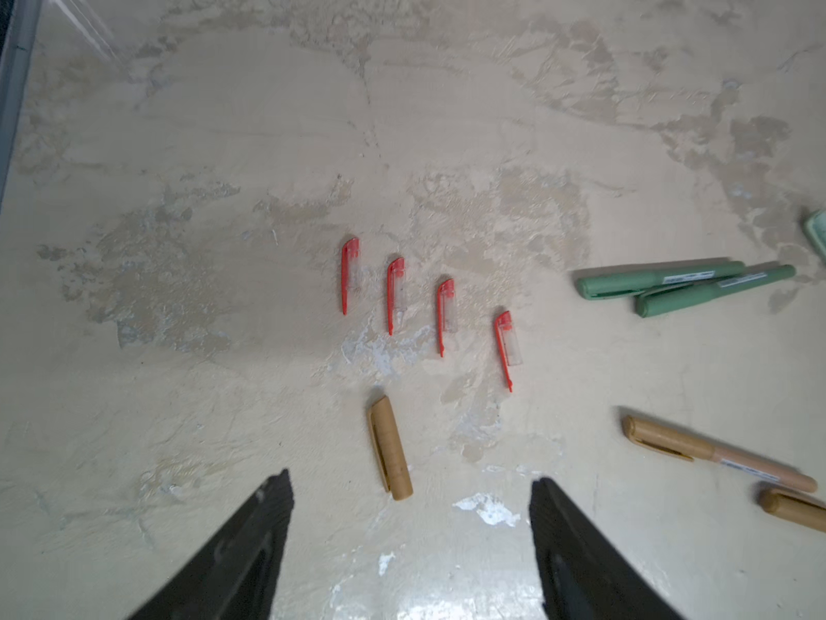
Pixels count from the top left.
how far in front of the tool tip is the tan pen at 648,433, along the approach
In m, please.
approx. 0.106 m
gripper pushed 0.07 m where it points... still short of the small printed label at 730,463? True or false?
true
State the lateral offset of the small printed label at 730,463 with respect to the gripper tips. In m, please.
0.218 m right
